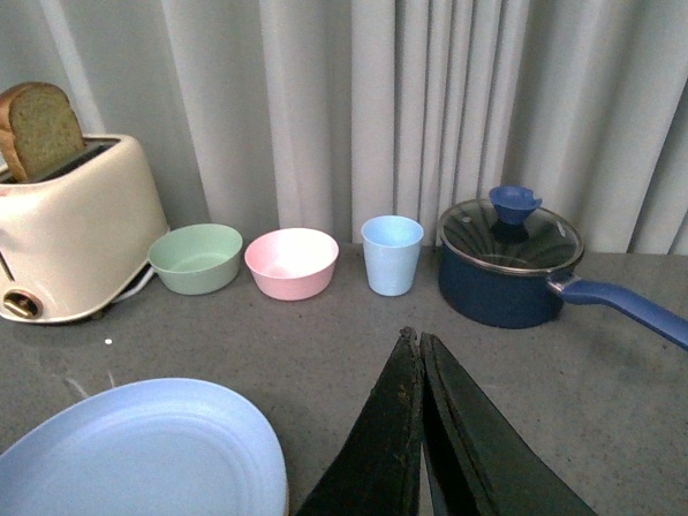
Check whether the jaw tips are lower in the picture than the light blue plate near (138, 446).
No.
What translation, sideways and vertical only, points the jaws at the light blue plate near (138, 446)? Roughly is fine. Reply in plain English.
Slide 198 millimetres to the left and 261 millimetres down.
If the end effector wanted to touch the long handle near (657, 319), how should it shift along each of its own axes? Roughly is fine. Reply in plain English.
In the end effector's own frame, reaching the long handle near (657, 319) takes a move of 248 millimetres to the right, 191 millimetres down and 243 millimetres forward.
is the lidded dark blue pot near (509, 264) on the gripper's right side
Yes
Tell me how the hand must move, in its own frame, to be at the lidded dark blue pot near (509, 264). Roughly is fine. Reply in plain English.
In the end effector's own frame, reaching the lidded dark blue pot near (509, 264) takes a move of 142 millimetres to the right, 195 millimetres down and 341 millimetres forward.
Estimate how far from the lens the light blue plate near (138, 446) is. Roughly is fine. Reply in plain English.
About 374 millimetres.
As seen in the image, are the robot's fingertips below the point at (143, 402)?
No.
